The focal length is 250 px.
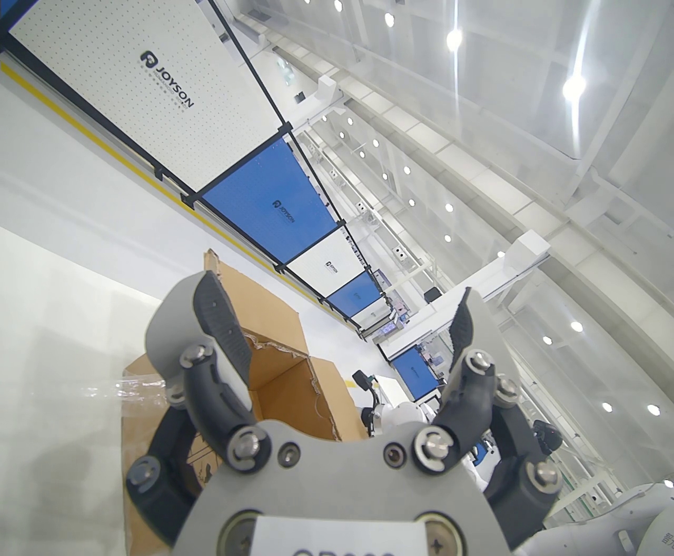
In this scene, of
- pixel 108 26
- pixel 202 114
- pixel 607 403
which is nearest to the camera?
pixel 108 26

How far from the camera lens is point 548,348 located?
8.88 meters

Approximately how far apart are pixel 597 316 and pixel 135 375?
10.31 m

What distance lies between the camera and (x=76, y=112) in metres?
1.49

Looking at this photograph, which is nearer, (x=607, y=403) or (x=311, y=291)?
(x=311, y=291)

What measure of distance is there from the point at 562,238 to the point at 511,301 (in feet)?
10.72

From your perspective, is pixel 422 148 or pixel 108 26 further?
pixel 422 148

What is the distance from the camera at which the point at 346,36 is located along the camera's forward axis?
372.69 inches

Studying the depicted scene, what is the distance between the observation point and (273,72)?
10.25m

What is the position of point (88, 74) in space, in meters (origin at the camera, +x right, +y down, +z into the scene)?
(-1.582, -1.261, 1.377)

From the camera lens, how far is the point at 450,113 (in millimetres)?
8678

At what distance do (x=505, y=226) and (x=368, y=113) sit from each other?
7.40 metres

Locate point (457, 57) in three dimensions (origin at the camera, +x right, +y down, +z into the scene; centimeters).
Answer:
(347.1, -678.4, 727.8)

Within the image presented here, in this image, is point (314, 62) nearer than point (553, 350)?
No

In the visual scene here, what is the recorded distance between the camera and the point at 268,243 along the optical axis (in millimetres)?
3167

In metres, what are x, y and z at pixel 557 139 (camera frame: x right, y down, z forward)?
(6.044, -3.927, 6.657)

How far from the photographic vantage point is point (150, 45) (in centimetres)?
143.4

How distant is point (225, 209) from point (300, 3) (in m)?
13.37

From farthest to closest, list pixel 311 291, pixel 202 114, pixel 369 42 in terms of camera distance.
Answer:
pixel 369 42, pixel 311 291, pixel 202 114

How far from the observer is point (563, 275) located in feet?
24.25

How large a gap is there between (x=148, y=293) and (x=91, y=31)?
5.144ft

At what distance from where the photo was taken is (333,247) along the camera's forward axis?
150.69 inches

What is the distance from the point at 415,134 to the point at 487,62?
126.67 inches
